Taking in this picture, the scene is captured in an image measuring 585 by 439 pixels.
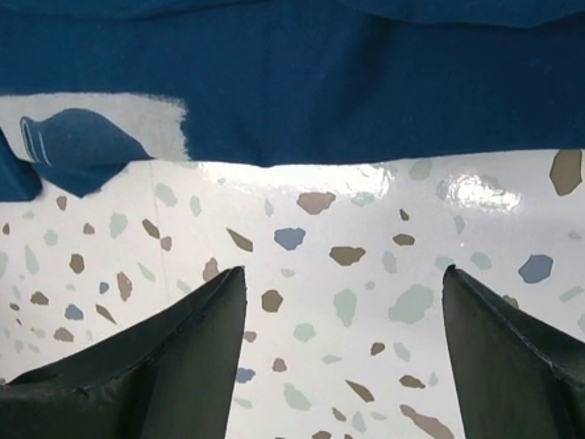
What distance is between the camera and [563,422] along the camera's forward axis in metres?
0.063

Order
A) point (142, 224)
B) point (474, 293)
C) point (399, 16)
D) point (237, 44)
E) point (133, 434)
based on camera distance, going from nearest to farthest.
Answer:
point (133, 434)
point (474, 293)
point (399, 16)
point (237, 44)
point (142, 224)

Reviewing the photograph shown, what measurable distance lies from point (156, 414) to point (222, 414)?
0.045m

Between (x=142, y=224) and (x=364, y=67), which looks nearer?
(x=364, y=67)

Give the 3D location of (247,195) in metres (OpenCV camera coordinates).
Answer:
(-0.023, -0.012, 0.275)

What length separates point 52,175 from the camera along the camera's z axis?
31.3cm

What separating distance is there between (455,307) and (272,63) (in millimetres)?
147

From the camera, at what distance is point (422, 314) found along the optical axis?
0.819 feet

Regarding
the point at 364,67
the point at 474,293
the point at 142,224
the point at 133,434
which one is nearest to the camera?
the point at 133,434

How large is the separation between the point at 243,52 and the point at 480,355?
0.592ft

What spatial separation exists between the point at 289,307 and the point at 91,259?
0.468ft

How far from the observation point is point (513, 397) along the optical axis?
0.084 m

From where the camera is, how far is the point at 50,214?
35.0 cm

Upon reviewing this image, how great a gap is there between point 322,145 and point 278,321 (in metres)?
0.110

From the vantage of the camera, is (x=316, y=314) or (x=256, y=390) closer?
(x=316, y=314)

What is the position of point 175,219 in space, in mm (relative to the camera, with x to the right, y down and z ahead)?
(-65, 0, 303)

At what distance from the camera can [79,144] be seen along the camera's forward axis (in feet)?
0.901

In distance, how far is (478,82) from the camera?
0.198 metres

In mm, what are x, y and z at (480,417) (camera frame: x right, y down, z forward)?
(39, 41, 105)

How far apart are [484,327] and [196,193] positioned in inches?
8.34

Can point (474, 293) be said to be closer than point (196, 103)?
Yes

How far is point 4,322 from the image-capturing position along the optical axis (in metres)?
0.418

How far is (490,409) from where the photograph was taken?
0.098 m
